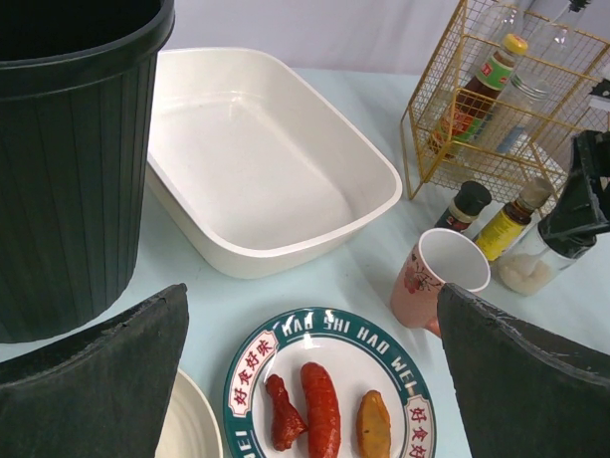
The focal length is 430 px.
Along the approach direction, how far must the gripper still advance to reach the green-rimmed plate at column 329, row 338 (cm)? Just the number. 12.7
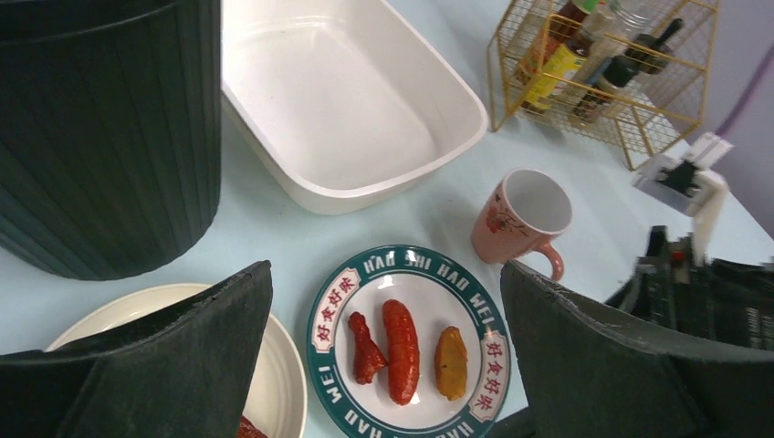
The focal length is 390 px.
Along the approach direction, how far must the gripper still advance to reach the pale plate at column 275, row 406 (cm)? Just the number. 0.8
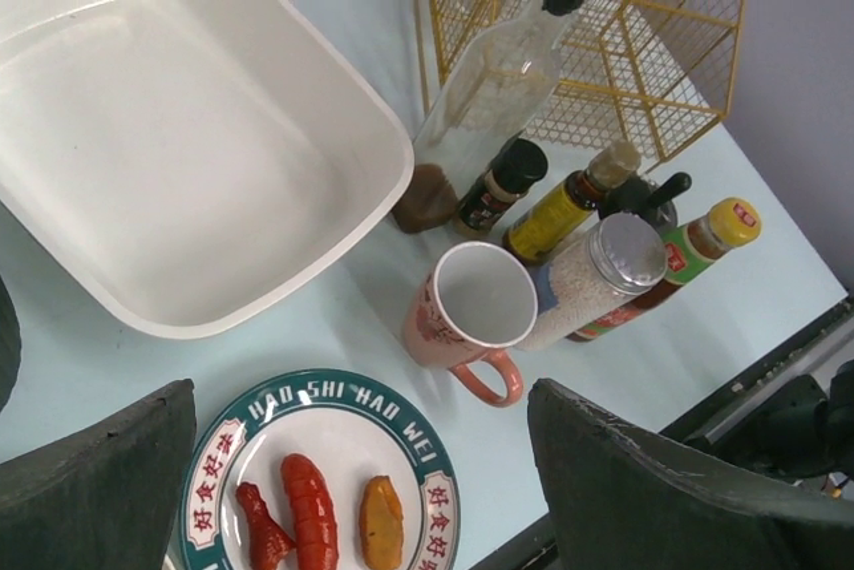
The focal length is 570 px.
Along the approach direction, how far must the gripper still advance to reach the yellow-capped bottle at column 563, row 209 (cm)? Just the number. 29.4
